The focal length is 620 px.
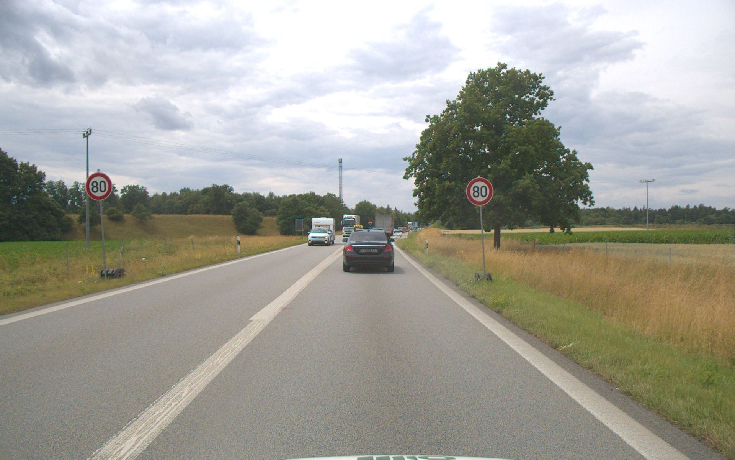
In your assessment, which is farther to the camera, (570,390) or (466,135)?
(466,135)

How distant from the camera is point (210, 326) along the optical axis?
9.57 metres

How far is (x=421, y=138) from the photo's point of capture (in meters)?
42.2

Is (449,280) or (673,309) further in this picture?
(449,280)

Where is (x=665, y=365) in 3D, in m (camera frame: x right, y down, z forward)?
(3.28, 1.49, 6.96)

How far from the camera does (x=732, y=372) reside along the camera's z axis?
710cm

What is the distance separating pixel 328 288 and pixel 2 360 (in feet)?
30.4

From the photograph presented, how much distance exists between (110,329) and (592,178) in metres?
34.9

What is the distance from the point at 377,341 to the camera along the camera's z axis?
843cm

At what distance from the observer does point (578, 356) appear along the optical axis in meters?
7.46

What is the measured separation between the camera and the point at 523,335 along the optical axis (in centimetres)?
902

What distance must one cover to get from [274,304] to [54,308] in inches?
160

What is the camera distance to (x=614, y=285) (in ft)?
52.6

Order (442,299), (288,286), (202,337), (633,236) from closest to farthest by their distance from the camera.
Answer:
1. (202,337)
2. (442,299)
3. (288,286)
4. (633,236)

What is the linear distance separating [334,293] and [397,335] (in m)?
5.99

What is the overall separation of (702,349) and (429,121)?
33.3m

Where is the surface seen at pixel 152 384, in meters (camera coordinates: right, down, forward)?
(-2.16, 1.47, 6.05)

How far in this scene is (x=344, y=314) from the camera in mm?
11042

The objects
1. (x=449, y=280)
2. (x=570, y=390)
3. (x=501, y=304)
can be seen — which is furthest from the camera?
(x=449, y=280)

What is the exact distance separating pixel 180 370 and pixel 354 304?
20.3 feet

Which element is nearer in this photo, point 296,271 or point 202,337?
point 202,337

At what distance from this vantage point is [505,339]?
865cm

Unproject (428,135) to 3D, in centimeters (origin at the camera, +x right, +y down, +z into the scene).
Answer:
(370, -575, 4139)
